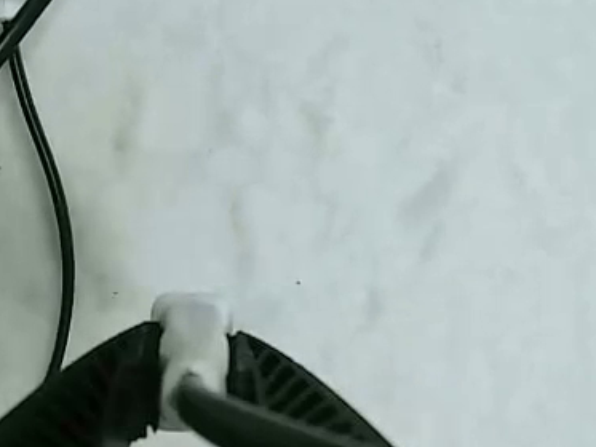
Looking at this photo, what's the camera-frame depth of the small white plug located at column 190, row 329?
131 mm
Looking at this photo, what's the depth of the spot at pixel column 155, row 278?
205 mm
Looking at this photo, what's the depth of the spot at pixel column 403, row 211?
209 mm
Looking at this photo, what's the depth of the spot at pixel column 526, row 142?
211 mm
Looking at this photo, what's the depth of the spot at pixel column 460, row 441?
202 mm
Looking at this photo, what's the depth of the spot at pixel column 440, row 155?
210 mm
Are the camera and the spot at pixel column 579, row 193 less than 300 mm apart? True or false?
true
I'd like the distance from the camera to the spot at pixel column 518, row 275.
207 mm
